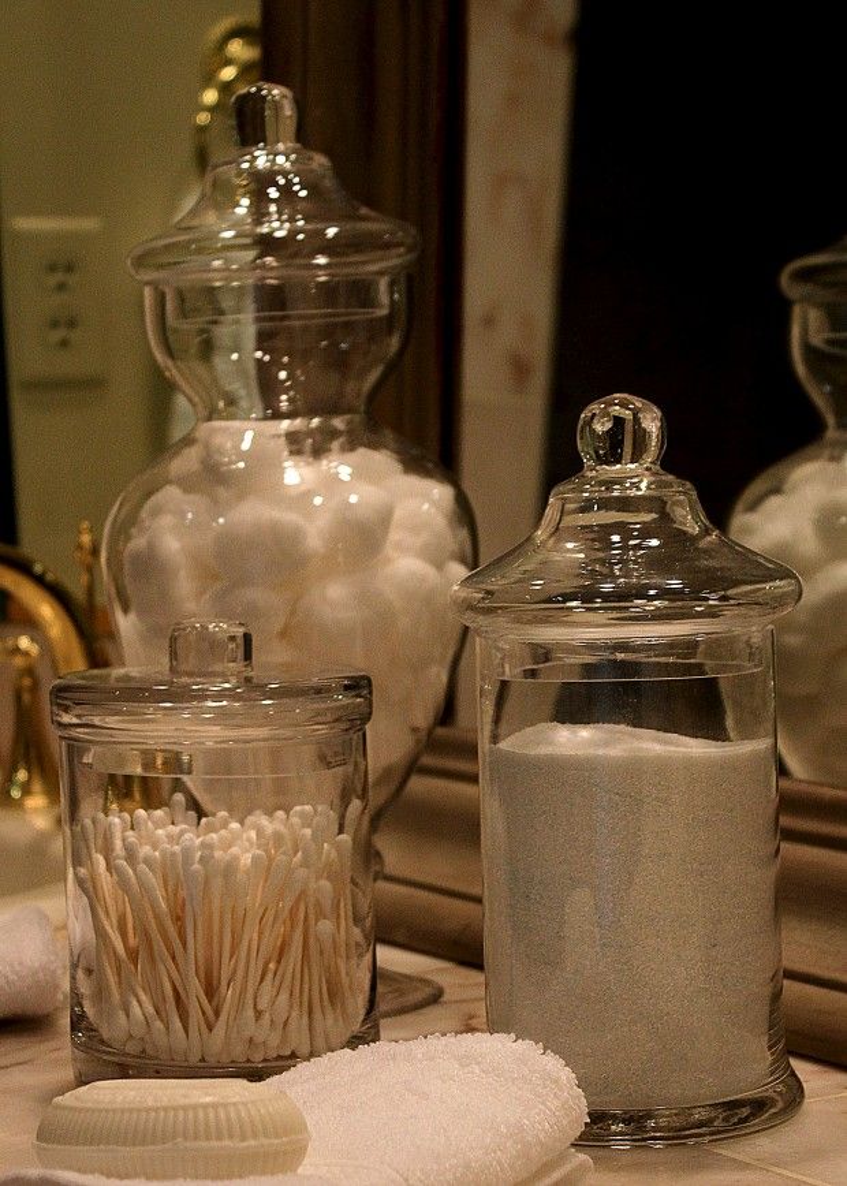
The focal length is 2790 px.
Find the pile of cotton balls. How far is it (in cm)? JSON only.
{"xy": [305, 571], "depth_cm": 95.3}
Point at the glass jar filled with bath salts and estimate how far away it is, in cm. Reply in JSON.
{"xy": [634, 795], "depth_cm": 81.4}
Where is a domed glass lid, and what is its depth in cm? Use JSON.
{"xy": [623, 551], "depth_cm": 83.3}
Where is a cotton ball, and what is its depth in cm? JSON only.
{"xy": [346, 625], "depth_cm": 95.3}
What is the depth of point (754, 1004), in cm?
83.1
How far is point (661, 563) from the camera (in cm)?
82.8
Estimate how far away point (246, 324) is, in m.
1.01
